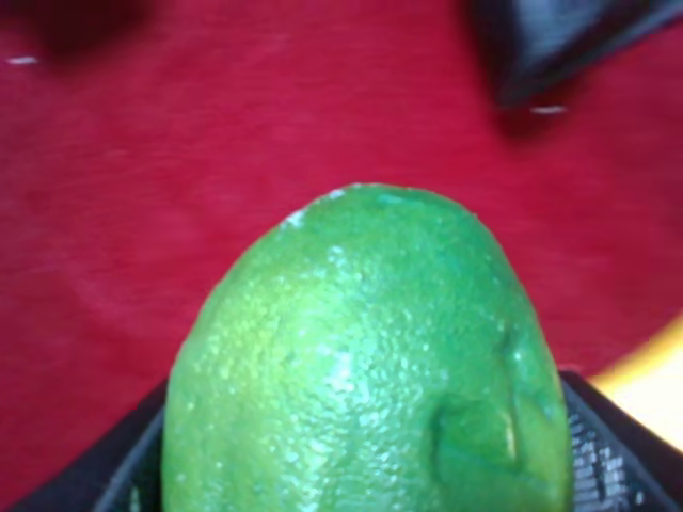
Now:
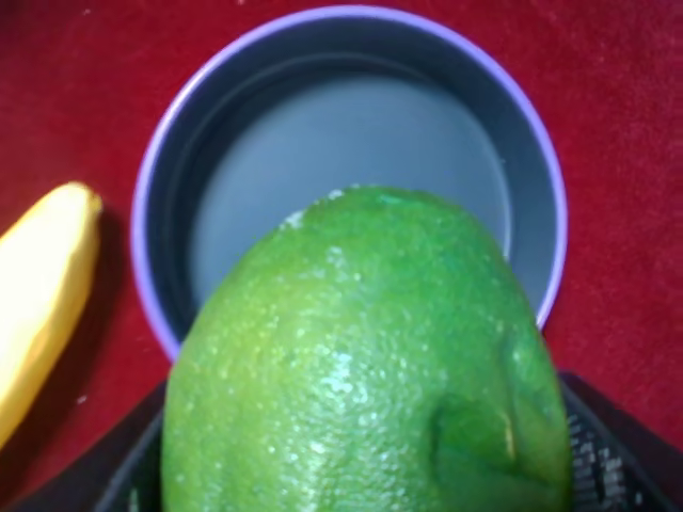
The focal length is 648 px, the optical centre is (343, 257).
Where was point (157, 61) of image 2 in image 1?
out of view
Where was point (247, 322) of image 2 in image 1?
moved
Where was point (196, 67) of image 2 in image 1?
out of view
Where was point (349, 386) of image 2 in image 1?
moved
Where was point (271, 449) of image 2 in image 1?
moved
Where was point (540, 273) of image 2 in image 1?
out of view
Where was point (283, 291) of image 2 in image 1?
moved
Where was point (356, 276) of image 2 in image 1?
moved
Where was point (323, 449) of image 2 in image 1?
moved
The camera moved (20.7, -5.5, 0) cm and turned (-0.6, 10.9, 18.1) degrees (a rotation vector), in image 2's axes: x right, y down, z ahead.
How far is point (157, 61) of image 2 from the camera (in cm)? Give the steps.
In image 1: out of view, so can't triangulate
Estimated depth ≈ 24.8 cm
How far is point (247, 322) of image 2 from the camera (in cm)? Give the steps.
In image 1: it moved, so can't triangulate
Estimated depth ≈ 8.8 cm
